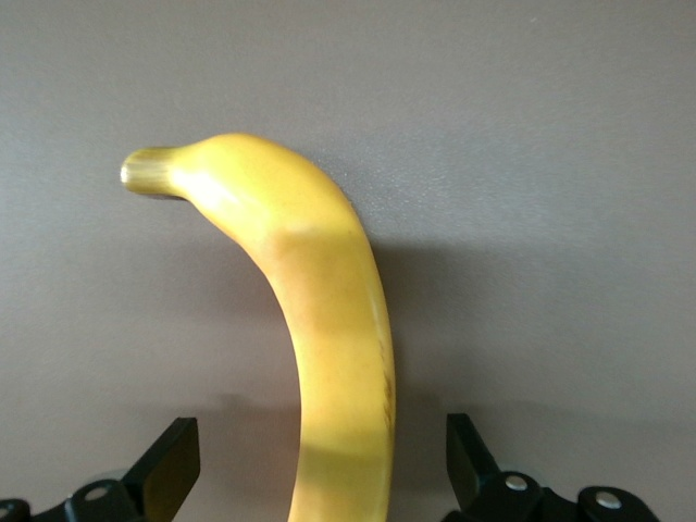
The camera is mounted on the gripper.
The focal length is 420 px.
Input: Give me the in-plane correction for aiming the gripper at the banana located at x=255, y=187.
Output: You'd go 0.019 metres left and 0.089 metres up.
